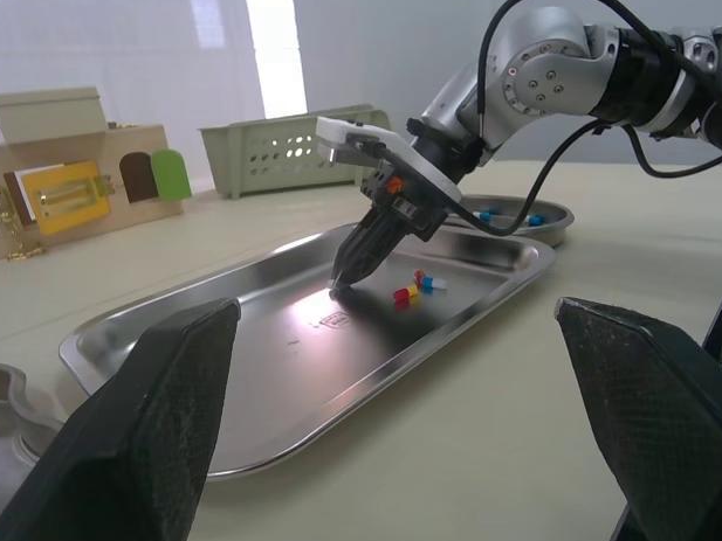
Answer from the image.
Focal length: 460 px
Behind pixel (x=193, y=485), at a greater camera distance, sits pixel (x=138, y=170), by 24.8 inches.
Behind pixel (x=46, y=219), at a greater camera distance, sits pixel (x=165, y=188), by 4.8 inches.
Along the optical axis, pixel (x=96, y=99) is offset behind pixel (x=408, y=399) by 14.8 inches.
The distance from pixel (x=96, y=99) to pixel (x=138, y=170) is 4.7 inches.
